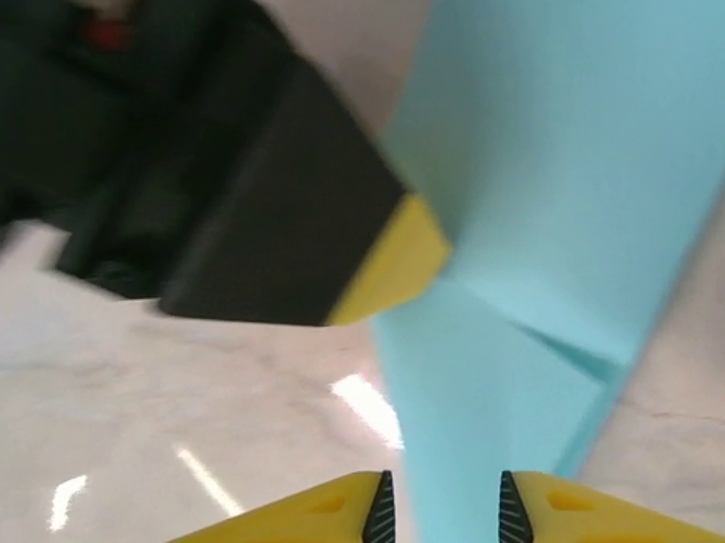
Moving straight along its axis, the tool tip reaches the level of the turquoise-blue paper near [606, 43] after 3.6 inches.
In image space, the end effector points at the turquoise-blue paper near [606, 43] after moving up.
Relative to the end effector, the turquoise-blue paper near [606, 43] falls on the right.
